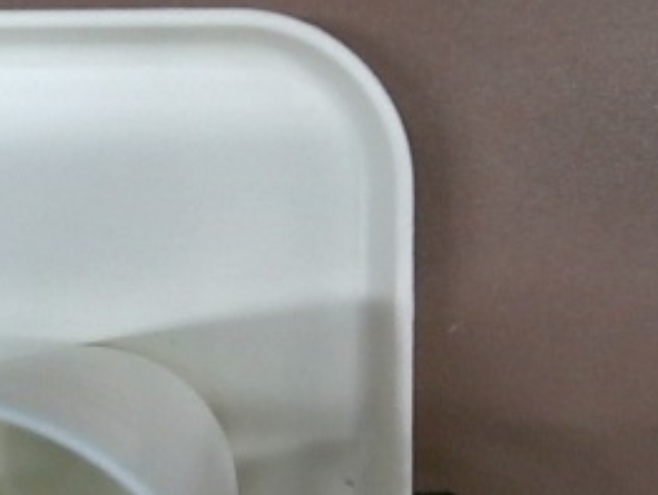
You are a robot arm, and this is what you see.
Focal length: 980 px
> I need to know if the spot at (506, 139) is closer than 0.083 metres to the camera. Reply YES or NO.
NO
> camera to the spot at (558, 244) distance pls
195 millimetres
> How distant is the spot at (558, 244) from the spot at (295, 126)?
58 millimetres
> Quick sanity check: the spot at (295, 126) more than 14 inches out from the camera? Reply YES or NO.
NO
